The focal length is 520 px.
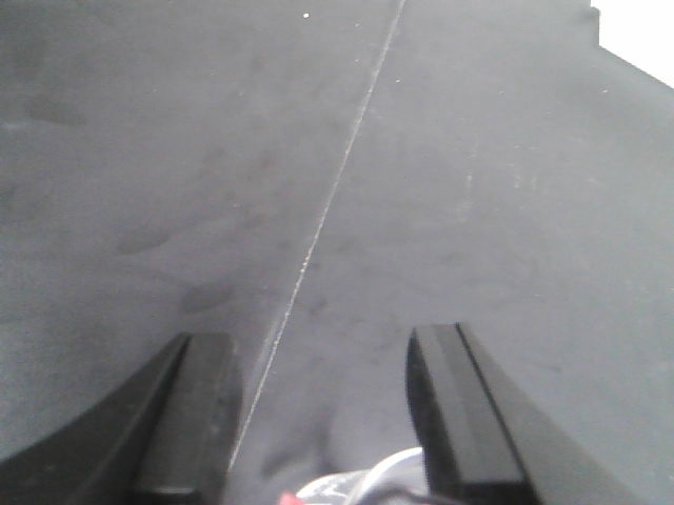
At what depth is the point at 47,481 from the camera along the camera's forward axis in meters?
0.063

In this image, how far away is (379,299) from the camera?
0.229m

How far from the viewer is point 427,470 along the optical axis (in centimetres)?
9.7

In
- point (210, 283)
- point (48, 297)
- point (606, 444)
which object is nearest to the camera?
point (48, 297)

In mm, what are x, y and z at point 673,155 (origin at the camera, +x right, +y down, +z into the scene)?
(235, -50, 353)

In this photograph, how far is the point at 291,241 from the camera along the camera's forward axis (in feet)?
0.747

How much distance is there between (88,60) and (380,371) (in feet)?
0.610

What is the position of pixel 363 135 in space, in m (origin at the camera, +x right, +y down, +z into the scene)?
(0.020, -0.049, 0.270)

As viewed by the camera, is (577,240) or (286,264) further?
(577,240)

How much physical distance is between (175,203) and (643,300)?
0.814 feet

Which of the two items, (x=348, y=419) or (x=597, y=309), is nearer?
(x=348, y=419)

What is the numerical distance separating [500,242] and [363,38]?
14.1cm

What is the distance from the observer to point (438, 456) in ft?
0.275

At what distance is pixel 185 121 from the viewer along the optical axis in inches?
9.30

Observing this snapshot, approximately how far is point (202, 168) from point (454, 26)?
20.4cm

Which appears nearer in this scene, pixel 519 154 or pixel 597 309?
pixel 597 309

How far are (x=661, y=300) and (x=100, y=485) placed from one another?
308 mm

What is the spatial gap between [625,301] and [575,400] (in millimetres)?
72

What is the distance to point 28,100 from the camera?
215mm

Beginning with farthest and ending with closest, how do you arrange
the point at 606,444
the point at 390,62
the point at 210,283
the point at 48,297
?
the point at 390,62 > the point at 606,444 > the point at 210,283 > the point at 48,297

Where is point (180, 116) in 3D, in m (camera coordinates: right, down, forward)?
(-0.066, -0.051, 0.237)

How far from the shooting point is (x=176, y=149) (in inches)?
8.98

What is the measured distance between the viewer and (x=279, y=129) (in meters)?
0.252
